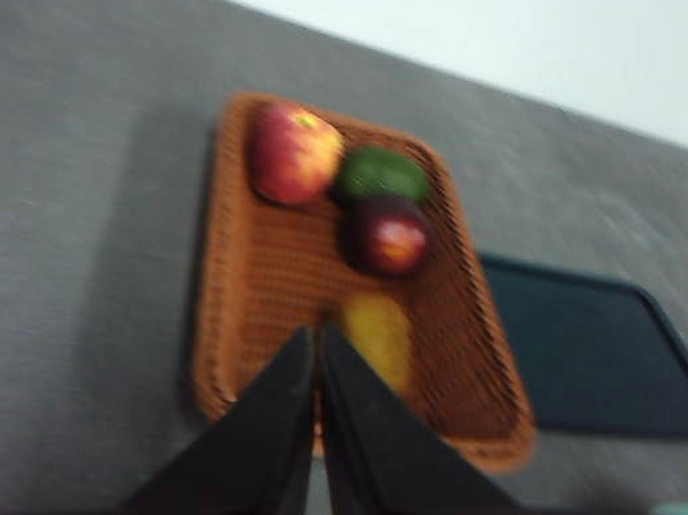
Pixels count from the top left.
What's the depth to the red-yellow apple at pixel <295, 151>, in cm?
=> Around 43.6 cm.
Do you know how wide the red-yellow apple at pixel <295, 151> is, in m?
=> Around 0.067 m.
